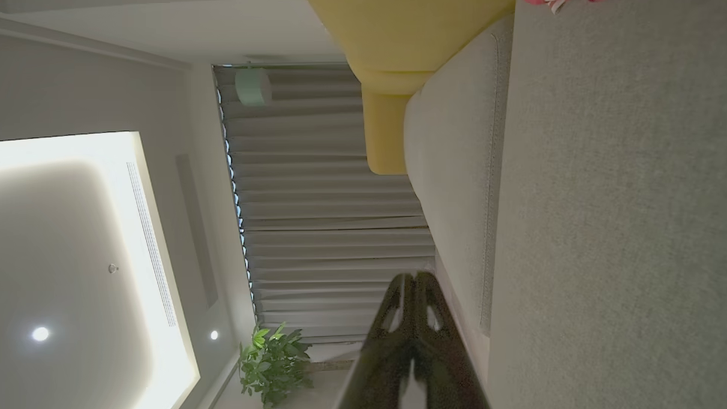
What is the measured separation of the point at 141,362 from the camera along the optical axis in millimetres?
3010

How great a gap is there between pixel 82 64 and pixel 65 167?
2.113ft

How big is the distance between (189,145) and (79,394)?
2199 mm

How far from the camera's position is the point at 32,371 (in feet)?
7.053

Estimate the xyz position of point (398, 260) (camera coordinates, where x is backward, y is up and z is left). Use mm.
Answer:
(-3914, -602, -375)

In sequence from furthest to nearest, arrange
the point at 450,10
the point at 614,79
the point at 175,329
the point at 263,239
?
the point at 263,239, the point at 175,329, the point at 450,10, the point at 614,79

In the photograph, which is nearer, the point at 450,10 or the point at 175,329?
the point at 450,10

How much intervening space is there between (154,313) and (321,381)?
5.259 feet

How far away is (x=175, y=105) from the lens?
3533 millimetres

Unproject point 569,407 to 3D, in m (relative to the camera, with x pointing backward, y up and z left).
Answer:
(-0.195, -0.122, -0.124)

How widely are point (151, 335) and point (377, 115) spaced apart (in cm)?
258.1

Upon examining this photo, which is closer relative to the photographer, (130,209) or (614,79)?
(614,79)

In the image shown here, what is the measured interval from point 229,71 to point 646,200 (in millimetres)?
3946

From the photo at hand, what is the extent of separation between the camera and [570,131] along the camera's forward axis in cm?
21.1

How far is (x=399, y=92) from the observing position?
92.12 inches

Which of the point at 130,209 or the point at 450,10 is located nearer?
the point at 450,10

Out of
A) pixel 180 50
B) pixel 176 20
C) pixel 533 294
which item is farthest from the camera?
pixel 180 50

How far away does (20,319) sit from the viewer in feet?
7.020

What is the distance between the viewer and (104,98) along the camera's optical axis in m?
2.726

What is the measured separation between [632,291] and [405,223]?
3700 mm

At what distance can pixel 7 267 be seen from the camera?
2.117m

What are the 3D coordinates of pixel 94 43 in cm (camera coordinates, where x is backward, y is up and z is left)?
(-249.1, 95.2, 159.5)

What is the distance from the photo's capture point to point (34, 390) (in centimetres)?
213.7
